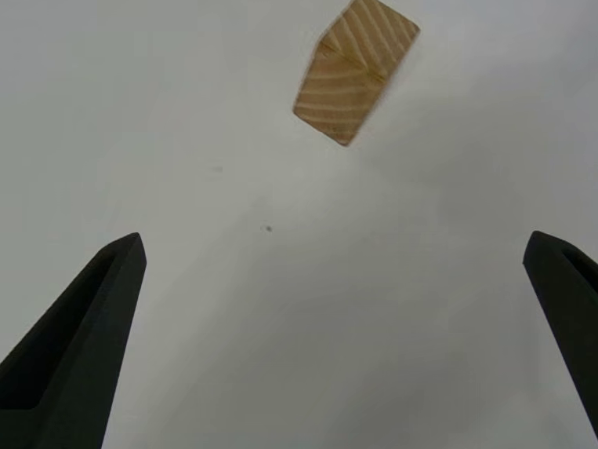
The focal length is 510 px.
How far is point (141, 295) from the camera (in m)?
0.212
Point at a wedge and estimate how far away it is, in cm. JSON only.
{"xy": [354, 67], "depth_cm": 16.5}
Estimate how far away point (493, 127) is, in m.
0.183
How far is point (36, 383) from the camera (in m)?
0.082
